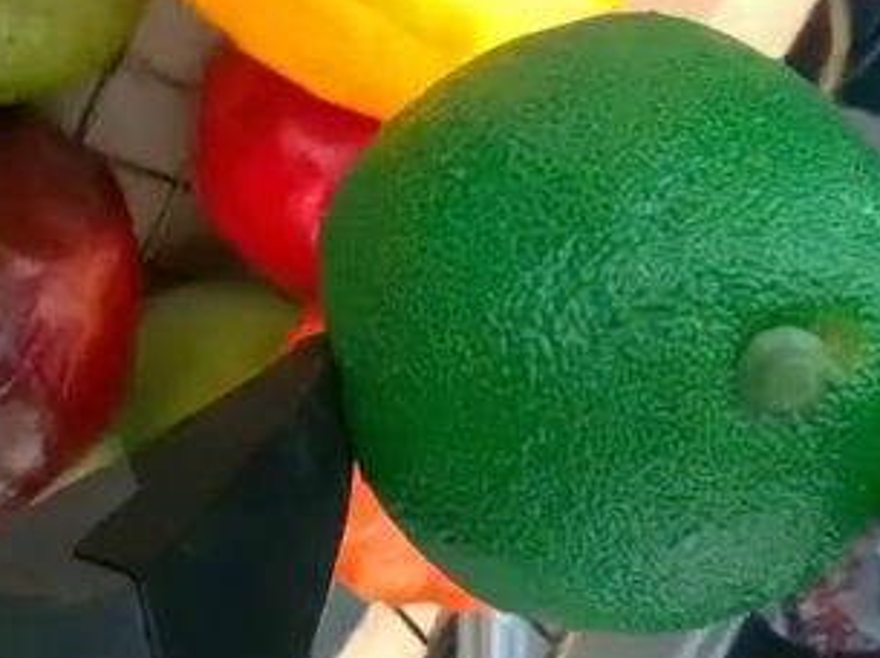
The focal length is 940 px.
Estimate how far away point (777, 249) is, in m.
0.08
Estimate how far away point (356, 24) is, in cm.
15.8
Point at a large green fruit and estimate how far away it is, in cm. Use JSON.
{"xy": [630, 275], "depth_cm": 7.9}
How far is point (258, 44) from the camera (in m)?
0.16
